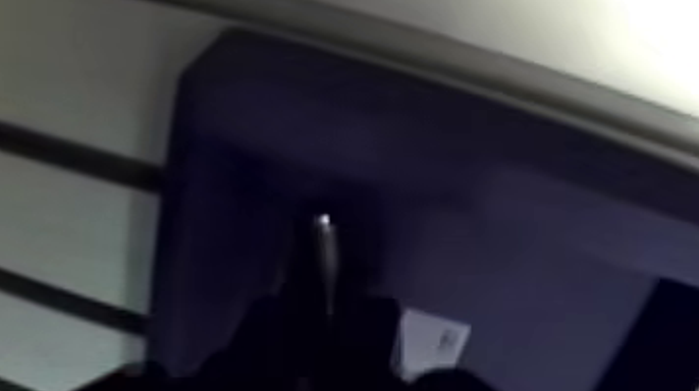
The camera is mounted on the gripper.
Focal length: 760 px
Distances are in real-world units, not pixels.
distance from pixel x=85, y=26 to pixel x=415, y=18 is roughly 3.1 inches
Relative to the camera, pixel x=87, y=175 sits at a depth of 7.5 inches.
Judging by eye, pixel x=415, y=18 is 6.1 inches from the camera.
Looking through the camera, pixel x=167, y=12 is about 6.5 inches away.
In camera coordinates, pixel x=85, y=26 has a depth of 6.7 inches.
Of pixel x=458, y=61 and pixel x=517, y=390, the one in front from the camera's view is pixel x=458, y=61.
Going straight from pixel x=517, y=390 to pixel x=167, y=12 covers 5.1 inches.
